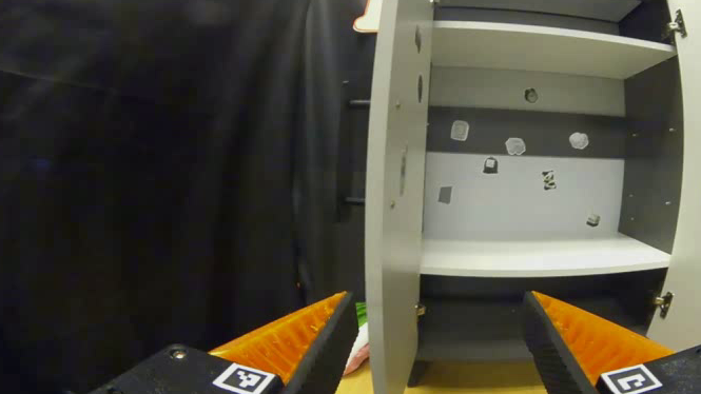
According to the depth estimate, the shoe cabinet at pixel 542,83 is 269 millimeters from the camera.
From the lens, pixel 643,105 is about 199 millimeters away.
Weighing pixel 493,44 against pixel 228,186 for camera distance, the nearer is pixel 493,44.
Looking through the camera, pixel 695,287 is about 123 millimeters away.
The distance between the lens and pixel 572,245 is 238 millimeters.
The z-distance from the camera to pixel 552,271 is 189 millimeters.
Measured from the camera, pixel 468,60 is 265 millimeters away.
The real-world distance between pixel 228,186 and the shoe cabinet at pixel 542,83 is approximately 329 millimeters.
